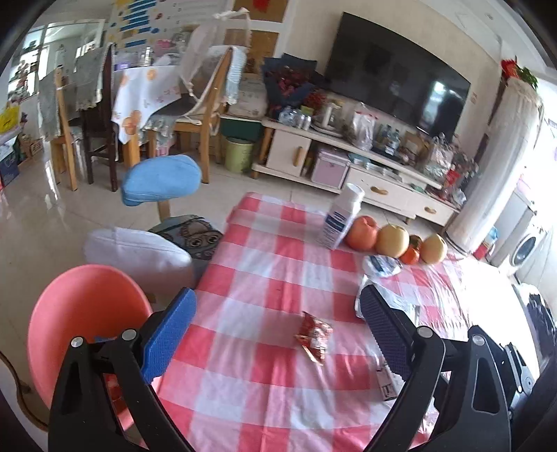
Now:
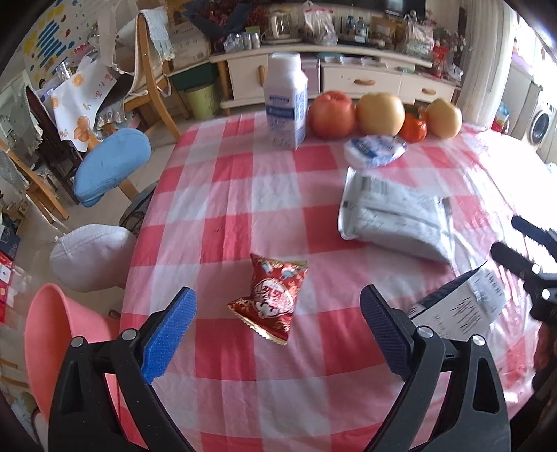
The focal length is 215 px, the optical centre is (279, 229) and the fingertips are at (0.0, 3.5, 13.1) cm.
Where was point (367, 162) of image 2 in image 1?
[376, 273]
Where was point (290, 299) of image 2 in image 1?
[326, 341]
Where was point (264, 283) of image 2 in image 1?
[315, 329]
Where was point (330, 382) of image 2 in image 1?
[337, 394]
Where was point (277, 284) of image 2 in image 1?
[321, 331]
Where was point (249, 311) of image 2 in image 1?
[307, 342]
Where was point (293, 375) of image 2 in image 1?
[317, 387]
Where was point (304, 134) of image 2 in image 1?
[340, 241]
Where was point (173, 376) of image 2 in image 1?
[231, 379]
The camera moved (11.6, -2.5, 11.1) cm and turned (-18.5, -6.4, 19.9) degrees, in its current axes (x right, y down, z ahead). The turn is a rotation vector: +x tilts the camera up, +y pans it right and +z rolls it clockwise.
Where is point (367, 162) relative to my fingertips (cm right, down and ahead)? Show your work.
Same point in image 1: (376, 273)
Lens distortion: too large to triangulate
Depth ≈ 24.0 cm
Right of the camera ≈ 10.7 cm
Down from the camera ≈ -8.3 cm
Offset = (right, down, depth) − fingertips = (10.7, -8.3, 24.0) − (0.0, 3.5, 13.1) = (10.7, -11.8, 10.9) cm
Between the fingers? no
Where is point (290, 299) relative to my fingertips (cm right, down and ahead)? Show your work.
Same point in image 1: (326, 341)
Lens distortion: too large to triangulate
Depth ≈ 16.2 cm
Right of the camera ≈ 0.8 cm
Down from the camera ≈ 5.5 cm
Offset = (right, down, depth) − fingertips = (0.8, 5.5, 16.2) − (0.0, 3.5, 13.1) = (0.8, 2.0, 3.1) cm
Between the fingers? no
